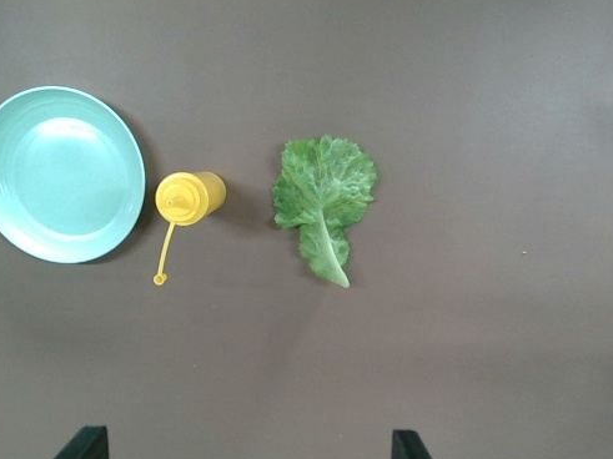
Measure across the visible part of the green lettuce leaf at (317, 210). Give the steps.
Real size ≈ 14.1 cm
Opposite edges: (305, 257), (337, 138)
Size in the image = sqrt((337 - 305)^2 + (257 - 138)^2) = 123 px
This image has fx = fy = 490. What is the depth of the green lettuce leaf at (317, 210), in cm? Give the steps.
Depth = focal length * real size / size in the image = 490 * 14.1 / 123 = 56.2 cm
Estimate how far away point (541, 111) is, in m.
0.539
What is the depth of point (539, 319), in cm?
58.9
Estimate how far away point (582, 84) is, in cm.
53.2
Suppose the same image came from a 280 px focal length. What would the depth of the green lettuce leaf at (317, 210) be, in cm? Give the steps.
Depth = focal length * real size / size in the image = 280 * 14.1 / 123 = 32.1 cm
